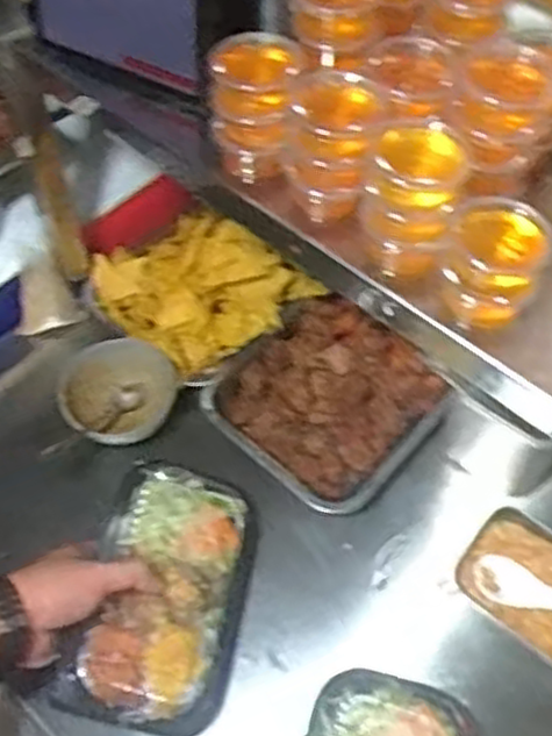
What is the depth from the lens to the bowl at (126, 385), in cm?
86.4
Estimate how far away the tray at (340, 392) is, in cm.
89.2
